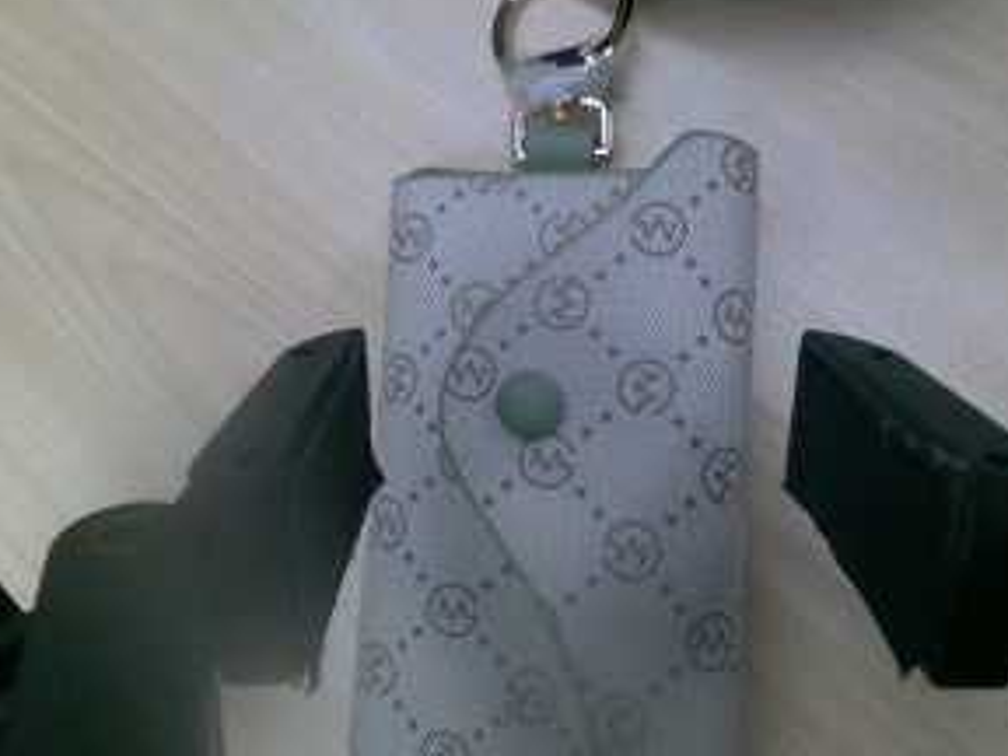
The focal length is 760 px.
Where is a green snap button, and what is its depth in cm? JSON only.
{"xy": [533, 397], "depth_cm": 11.4}
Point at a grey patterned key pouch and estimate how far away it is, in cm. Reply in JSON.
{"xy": [554, 600], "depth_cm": 11.2}
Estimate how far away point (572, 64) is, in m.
0.139
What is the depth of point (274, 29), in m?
0.165
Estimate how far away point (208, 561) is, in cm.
6.9
